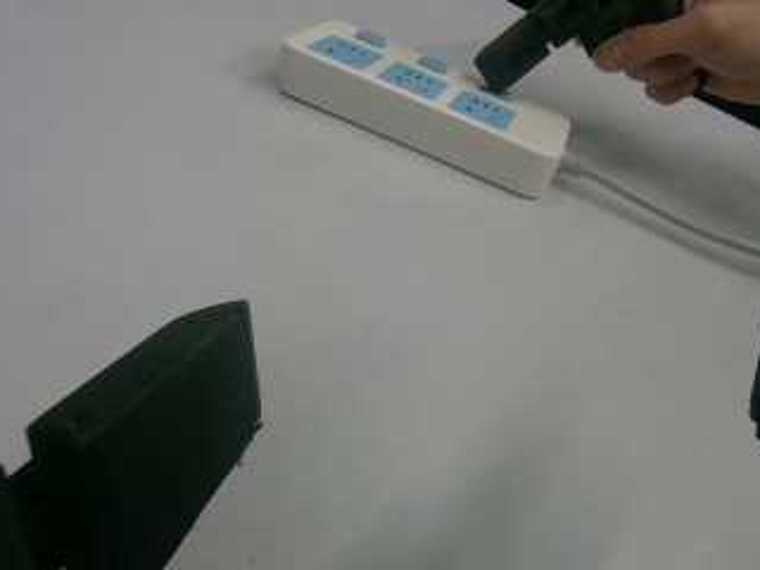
What is the real-world size of the power strip at (376, 84) at its longest? Give it in centimeters. Answer in a sentence.

It's about 16.4 centimeters long.

From where this photo was taken, how far away is the power strip at (376, 84)? Give it in centimeters. Tell me briefly.

Somewhere near 27.4 centimeters.

